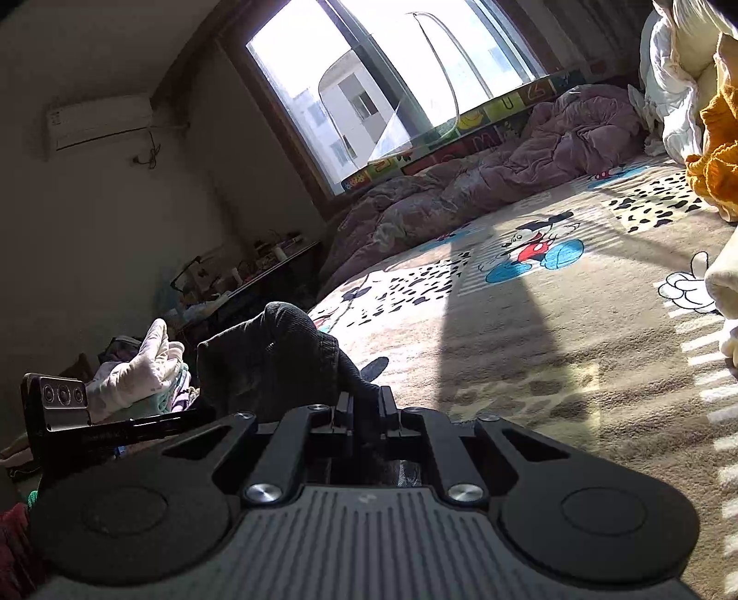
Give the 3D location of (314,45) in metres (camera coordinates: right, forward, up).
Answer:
(-0.288, 1.517, 1.517)

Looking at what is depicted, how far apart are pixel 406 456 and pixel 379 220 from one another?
1489 millimetres

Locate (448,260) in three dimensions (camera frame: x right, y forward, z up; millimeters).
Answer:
(212, 848, 130)

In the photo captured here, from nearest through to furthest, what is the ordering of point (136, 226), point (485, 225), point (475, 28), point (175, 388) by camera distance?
point (175, 388) → point (485, 225) → point (475, 28) → point (136, 226)

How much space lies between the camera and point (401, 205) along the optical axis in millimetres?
1424

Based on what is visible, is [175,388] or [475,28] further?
[475,28]

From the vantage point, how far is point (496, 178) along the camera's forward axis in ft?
3.77

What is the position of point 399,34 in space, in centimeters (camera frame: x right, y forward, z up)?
(17.5, 132.1, 140.1)

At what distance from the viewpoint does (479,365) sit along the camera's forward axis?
350 mm

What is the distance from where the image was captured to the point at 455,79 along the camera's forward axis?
127.6 cm

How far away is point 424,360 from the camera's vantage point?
1.390ft

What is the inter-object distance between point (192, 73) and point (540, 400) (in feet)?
9.09

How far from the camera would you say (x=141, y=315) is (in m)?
1.63

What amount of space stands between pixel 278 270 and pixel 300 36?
142.8 cm

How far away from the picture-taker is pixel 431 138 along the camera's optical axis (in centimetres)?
146.2

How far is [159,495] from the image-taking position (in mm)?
49

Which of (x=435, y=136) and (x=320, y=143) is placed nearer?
(x=435, y=136)

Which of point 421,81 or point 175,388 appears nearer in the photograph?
point 175,388

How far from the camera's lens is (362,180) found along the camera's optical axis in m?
1.71

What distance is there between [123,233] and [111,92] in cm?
108.4

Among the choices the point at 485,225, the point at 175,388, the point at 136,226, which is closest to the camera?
the point at 175,388

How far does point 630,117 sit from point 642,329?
1.05 meters

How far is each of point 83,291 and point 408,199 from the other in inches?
68.43
